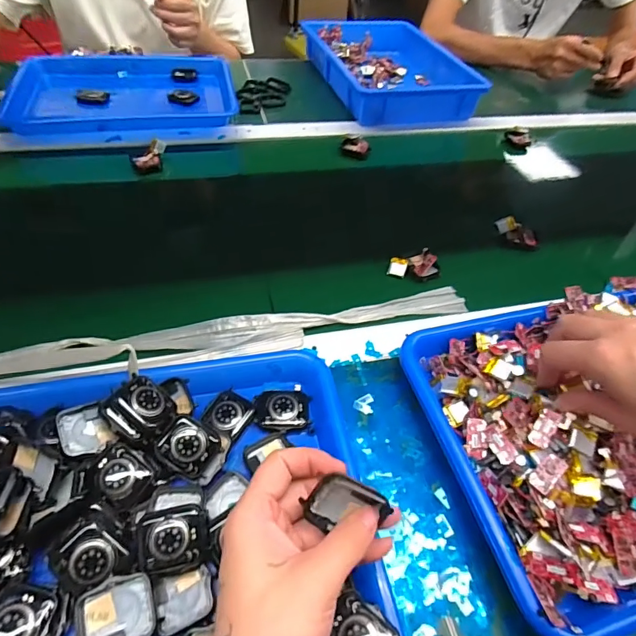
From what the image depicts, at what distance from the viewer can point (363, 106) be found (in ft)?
2.28

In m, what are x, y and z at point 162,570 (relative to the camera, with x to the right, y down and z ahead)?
(-0.099, 0.160, 0.273)

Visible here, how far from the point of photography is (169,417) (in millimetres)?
329

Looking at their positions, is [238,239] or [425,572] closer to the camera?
[425,572]

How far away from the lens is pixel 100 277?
3.334ft

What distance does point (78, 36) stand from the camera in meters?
0.83

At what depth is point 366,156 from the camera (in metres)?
0.67

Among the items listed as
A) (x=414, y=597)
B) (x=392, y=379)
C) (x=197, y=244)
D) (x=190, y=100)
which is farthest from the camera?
(x=197, y=244)

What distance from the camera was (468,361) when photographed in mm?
383

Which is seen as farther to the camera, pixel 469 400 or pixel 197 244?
pixel 197 244

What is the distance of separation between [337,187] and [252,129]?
607 millimetres

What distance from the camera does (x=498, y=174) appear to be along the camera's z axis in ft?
4.21

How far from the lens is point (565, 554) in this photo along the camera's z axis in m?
0.27

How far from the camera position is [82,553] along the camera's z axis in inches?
10.47

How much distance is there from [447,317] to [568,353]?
147 mm

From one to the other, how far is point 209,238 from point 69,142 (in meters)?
0.54

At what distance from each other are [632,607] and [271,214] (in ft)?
3.62

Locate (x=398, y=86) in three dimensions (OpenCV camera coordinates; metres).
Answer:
(0.156, -0.448, 0.832)

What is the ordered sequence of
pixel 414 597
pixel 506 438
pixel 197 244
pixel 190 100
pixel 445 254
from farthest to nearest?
1. pixel 445 254
2. pixel 197 244
3. pixel 190 100
4. pixel 506 438
5. pixel 414 597

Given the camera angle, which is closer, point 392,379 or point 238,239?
point 392,379

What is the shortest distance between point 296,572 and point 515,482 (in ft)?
0.63

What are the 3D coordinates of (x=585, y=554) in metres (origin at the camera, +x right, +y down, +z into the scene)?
(0.189, 0.168, 0.304)

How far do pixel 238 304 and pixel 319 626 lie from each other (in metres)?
1.12
